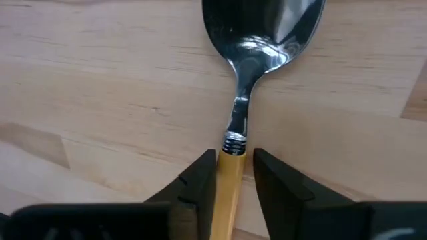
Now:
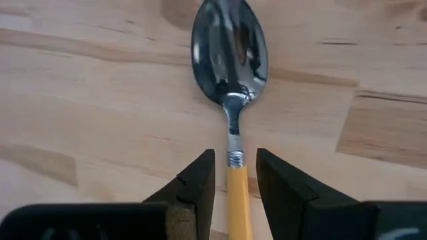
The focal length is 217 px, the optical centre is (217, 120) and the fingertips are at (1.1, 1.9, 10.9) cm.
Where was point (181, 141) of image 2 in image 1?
[173, 110]
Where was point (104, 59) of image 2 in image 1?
[69, 3]
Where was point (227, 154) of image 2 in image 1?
[224, 133]
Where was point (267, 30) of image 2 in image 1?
out of view
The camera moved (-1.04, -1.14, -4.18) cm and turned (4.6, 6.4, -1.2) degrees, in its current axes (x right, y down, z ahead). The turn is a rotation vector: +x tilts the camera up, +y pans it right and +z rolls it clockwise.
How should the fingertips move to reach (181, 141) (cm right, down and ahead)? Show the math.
Same point in image 1: (173, 110)
Lens distortion: small
Without the rotation = (173, 110) rotated by (-4.6, -6.4, 1.2) degrees = (147, 126)
Parallax in x = 147 - 181 = -34 px
Pixels from centre = 147 - 217 = -70 px
Depth = (focal length · move right - pixels from centre · move ahead) / parallax = (217 · (-1.04) - (-70) · (-4.18)) / (-34) = (-225.68 - 292.6) / (-34) = -518.28 / (-34) = 15.2 cm
Right of the camera = (x - centre x) · depth / focal length = (181 - 217) · 15.2 / 217 = -2.5 cm
Down from the camera = (y - centre y) · depth / focal length = (141 - 120) · 15.2 / 217 = 1.5 cm
Offset = (right, down, depth) - fingertips = (-2.5, 1.5, 15.2) - (1.1, 1.9, 10.9) = (-3.6, -0.4, 4.3) cm
Between the fingers? no
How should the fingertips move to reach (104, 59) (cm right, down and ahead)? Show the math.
Same point in image 1: (69, 3)
Lens distortion: small
Without the rotation = (69, 3) rotated by (-4.6, -6.4, 1.2) degrees = (40, 12)
Parallax in x = 40 - 104 = -64 px
Pixels from centre = 40 - 217 = -177 px
Depth = (focal length · move right - pixels from centre · move ahead) / parallax = (217 · (-1.04) - (-177) · (-4.18)) / (-64) = (-225.68 - 739.86) / (-64) = -965.54 / (-64) = 15.1 cm
Right of the camera = (x - centre x) · depth / focal length = (104 - 217) · 15.1 / 217 = -7.9 cm
Down from the camera = (y - centre y) · depth / focal length = (59 - 120) · 15.1 / 217 = -4.2 cm
Offset = (right, down, depth) - fingertips = (-7.9, -4.2, 15.1) - (1.1, 1.9, 10.9) = (-9.0, -6.1, 4.2) cm
Between the fingers? no
